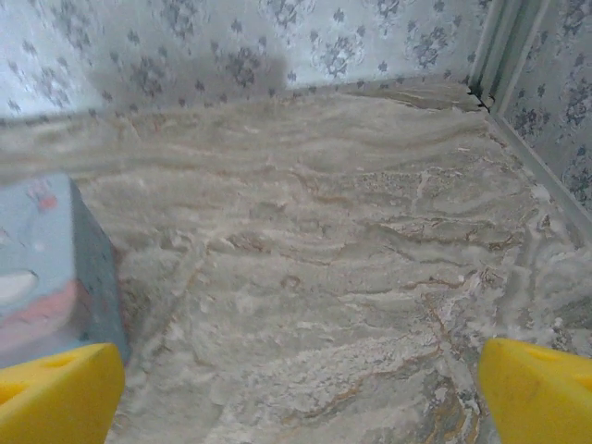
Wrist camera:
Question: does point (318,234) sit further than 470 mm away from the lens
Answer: no

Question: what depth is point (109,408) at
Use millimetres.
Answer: 89

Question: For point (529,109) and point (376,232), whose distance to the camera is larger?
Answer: point (529,109)

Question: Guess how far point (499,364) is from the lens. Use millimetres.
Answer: 85

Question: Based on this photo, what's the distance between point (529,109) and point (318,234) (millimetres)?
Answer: 320

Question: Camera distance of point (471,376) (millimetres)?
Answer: 217

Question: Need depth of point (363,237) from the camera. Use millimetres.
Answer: 294

